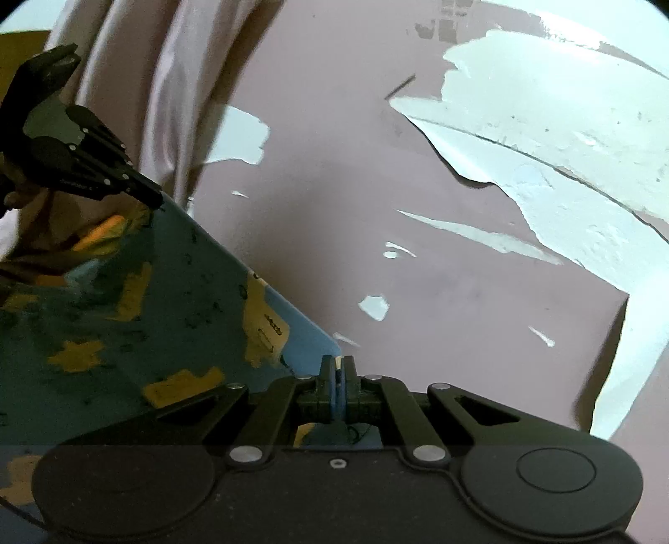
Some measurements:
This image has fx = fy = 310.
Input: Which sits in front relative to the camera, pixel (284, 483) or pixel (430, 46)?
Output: pixel (284, 483)
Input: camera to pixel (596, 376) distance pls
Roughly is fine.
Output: 20 cm
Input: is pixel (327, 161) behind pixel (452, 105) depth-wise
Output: yes
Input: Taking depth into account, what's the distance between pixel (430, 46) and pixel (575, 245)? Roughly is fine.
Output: 22 cm
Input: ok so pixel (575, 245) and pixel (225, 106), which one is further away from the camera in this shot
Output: pixel (225, 106)
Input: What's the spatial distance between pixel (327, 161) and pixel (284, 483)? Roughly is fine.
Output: 31 cm
